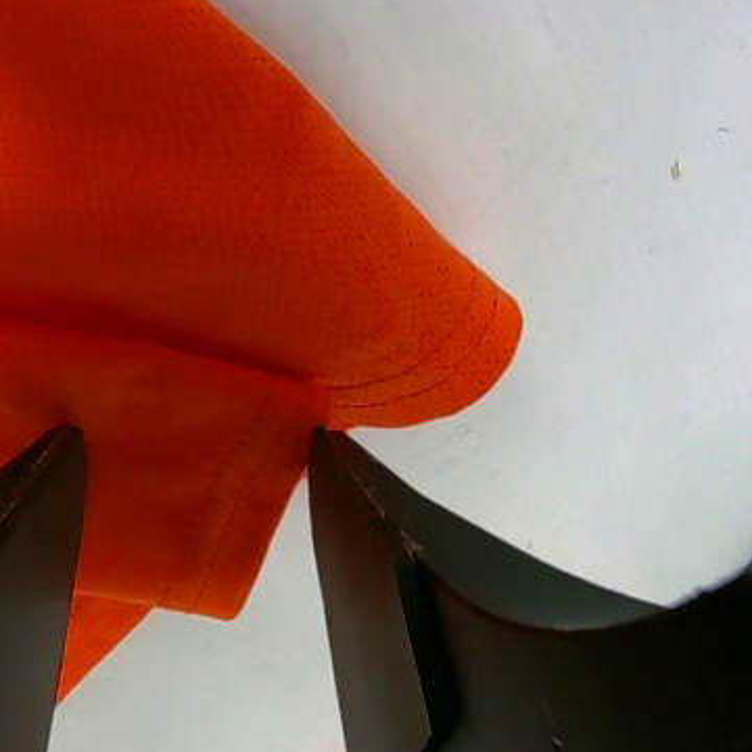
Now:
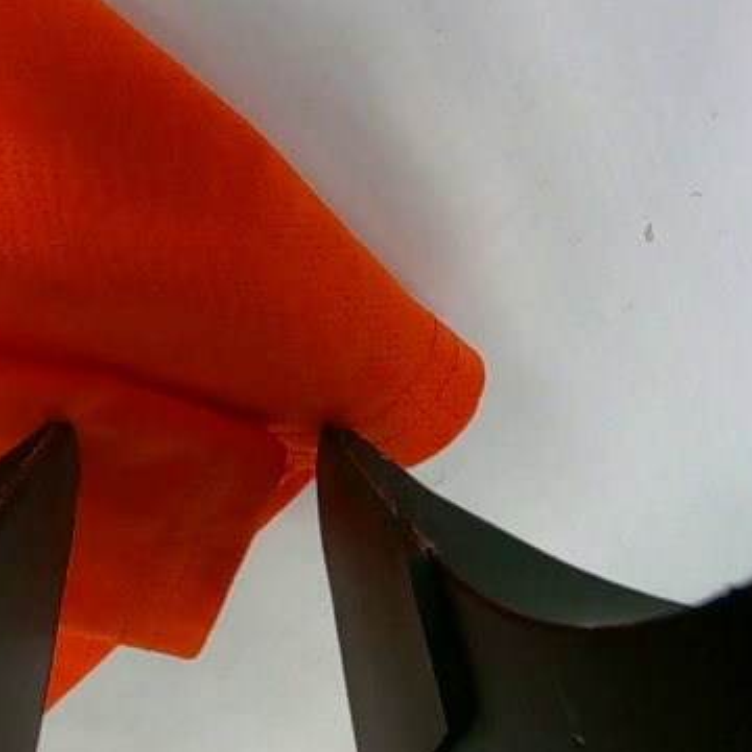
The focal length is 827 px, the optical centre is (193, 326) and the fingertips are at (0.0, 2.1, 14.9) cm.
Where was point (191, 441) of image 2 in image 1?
[227, 402]
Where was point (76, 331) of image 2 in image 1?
[117, 287]
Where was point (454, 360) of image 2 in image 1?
[492, 305]
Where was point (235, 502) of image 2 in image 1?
[273, 461]
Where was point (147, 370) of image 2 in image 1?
[189, 326]
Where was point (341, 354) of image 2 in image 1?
[377, 304]
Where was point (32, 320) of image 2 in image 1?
[72, 278]
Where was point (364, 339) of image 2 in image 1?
[400, 288]
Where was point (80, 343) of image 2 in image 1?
[121, 300]
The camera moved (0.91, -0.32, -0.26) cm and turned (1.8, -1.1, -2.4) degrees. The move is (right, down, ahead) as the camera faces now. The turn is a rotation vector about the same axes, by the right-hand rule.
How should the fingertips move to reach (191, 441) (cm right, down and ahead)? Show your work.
In image 1: (227, 402)
Lens distortion: small
With the camera's turn undone = (227, 402) rotated by (-1.8, 1.1, 2.4) degrees = (239, 430)
Disparity in x = 239 − 191 = 48 px
Pixels from centre = 239 − 193 = 46 px
Depth = (focal length × move right − pixels from centre × move ahead) / disparity = (827 × 0.91 − 46 × (-0.26)) / 48 = (752.57 − (-11.96)) / 48 = 764.53 / 48 = 15.9 cm
Right of the camera = (x − centre x) × depth / focal length = (191 − 193) × 15.9 / 827 = 0.0 cm
Down from the camera = (y − centre y) × depth / focal length = (441 − 326) × 15.9 / 827 = 2.2 cm
Offset = (right, down, depth) − fingertips = (0.0, 2.2, 15.9) − (0.0, 2.1, 14.9) = (0.0, 0.1, 1.0) cm
Between the fingers? maybe
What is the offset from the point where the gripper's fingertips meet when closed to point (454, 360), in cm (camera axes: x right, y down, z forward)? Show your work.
In image 1: (492, 305)
Lens distortion: small
With the camera's turn undone = (492, 305) rotated by (-1.8, 1.1, 2.4) degrees = (510, 344)
Disparity in x = 510 − 454 = 56 px
Pixels from centre = 510 − 193 = 317 px
Depth = (focal length × move right − pixels from centre × move ahead) / disparity = (827 × 0.91 − 317 × (-0.26)) / 56 = (752.57 − (-82.42)) / 56 = 834.99 / 56 = 14.9 cm
Right of the camera = (x − centre x) × depth / focal length = (454 − 193) × 14.9 / 827 = 4.7 cm
Down from the camera = (y − centre y) × depth / focal length = (360 − 326) × 14.9 / 827 = 0.6 cm
Offset = (right, down, depth) − fingertips = (4.7, 0.6, 14.9) − (0.0, 2.1, 14.9) = (4.7, -1.5, 0.0) cm
Between the fingers? maybe
